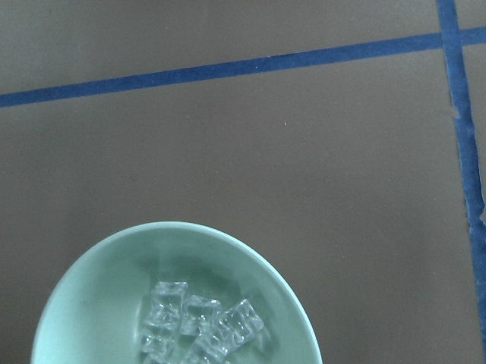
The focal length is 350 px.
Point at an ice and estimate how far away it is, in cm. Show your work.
Position in the image: (200, 310)
Endpoints: (198, 335), (203, 297)
Size in pixels = sqrt((203 - 198)^2 + (335 - 297)^2) = 38 px
Physical size ≈ 2.1 cm
Depth = focal length * physical size / size in pixels = 350 * 2.1 / 38 = 19.3 cm
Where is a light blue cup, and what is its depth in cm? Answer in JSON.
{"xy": [93, 314], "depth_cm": 19.1}
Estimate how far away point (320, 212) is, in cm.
20.5
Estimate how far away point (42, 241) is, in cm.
23.9
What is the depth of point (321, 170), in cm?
20.8
